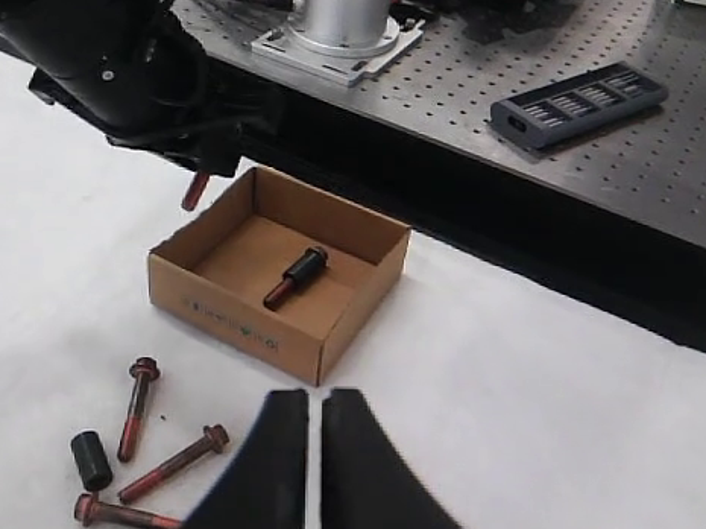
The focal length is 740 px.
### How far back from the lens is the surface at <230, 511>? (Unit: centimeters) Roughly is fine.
8 centimeters

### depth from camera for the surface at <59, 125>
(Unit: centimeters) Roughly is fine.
72 centimeters

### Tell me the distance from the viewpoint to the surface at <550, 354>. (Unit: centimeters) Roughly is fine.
57 centimeters

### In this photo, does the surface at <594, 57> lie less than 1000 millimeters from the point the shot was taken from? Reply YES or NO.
YES

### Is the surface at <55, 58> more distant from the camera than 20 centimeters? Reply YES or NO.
YES

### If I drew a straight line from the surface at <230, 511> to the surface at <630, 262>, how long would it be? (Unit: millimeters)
613 millimeters

